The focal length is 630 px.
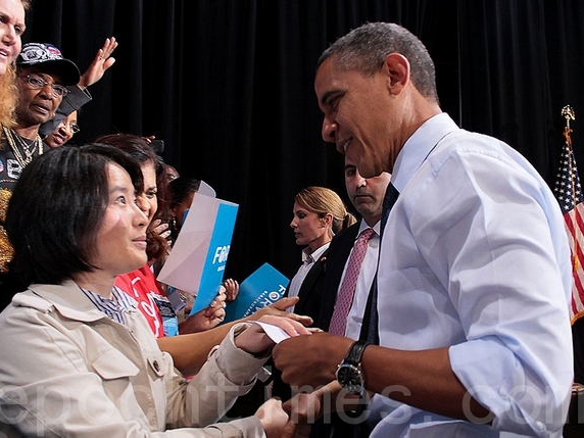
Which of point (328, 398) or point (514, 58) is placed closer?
point (328, 398)

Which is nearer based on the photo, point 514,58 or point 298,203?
point 298,203

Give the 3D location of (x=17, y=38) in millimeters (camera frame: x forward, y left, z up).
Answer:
(1861, 808, 533)

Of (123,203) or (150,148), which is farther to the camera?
(150,148)

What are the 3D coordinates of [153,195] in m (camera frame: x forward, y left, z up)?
(1.95, 0.43, 0.07)

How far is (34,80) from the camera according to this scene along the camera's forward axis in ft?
7.61

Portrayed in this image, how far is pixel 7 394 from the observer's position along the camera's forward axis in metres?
1.10

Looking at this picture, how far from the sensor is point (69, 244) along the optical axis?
1.24 m

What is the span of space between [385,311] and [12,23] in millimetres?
1433

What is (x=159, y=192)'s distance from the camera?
85.5 inches

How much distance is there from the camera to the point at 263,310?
168 centimetres

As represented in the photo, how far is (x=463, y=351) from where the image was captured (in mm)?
940

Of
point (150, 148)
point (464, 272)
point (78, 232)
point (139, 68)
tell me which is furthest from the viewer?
point (139, 68)

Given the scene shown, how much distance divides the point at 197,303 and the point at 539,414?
4.13ft

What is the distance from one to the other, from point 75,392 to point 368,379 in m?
0.50

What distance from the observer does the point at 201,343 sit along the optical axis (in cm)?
163

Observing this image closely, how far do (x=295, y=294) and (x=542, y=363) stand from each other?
3.12 m

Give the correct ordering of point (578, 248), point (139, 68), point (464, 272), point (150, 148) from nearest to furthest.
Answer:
point (464, 272) → point (150, 148) → point (139, 68) → point (578, 248)

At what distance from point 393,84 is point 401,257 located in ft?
1.26

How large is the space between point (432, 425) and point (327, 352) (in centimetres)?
22

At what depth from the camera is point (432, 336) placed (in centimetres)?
106

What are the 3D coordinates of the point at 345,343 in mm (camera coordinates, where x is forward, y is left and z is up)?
(1058, -90, -208)

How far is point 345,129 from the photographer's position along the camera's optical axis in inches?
51.9
